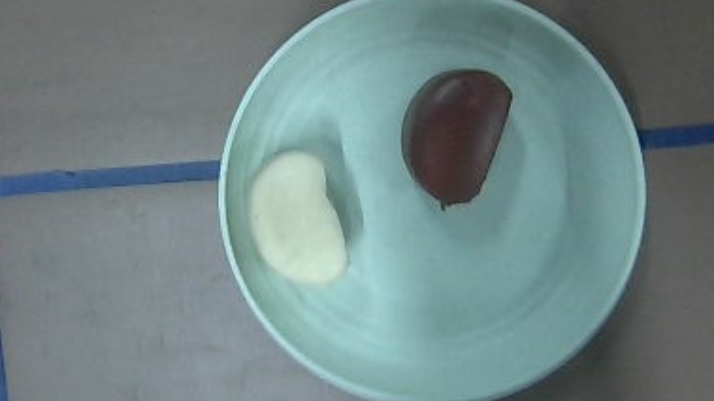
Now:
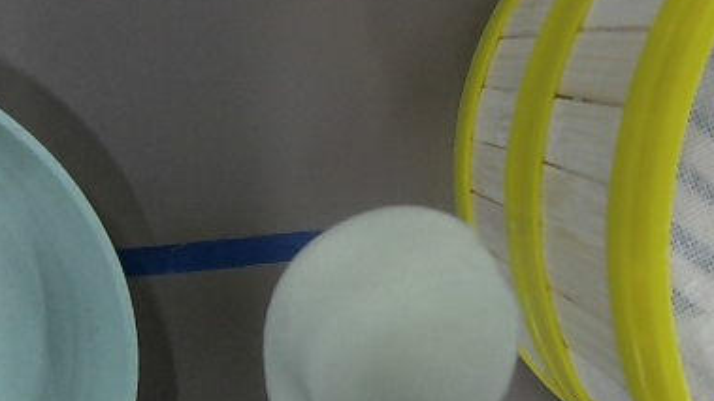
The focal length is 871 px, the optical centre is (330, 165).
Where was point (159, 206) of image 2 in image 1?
[642, 101]
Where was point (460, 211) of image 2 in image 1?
out of view
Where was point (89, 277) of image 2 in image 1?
[607, 144]
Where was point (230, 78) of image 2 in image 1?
[694, 11]
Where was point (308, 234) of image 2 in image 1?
out of view
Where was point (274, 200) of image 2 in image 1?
out of view
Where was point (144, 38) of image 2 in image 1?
out of view
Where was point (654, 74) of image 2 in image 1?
out of view
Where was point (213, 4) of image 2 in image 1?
out of view
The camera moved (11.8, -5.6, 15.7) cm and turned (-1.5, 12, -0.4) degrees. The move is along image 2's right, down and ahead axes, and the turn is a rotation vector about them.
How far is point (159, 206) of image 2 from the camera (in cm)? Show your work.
Match in image 1: (642, 101)
Lens distortion: small
Without the rotation = (642, 101) rotated by (1.5, -12, 0.4) degrees = (449, 83)
Parallax in x = 449 − 159 = 290 px
Pixels from centre = 449 − 330 = 119 px
Depth = (focal length × move right − pixels from centre × move ahead) / parallax = (871 × 11.8 − 119 × 15.7) / 290 = (10277.8 − 1868.3) / 290 = 8409.5 / 290 = 29.0 cm
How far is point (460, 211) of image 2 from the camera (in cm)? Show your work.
Match in image 1: out of view, so can't triangulate
Estimated depth ≈ 30.2 cm
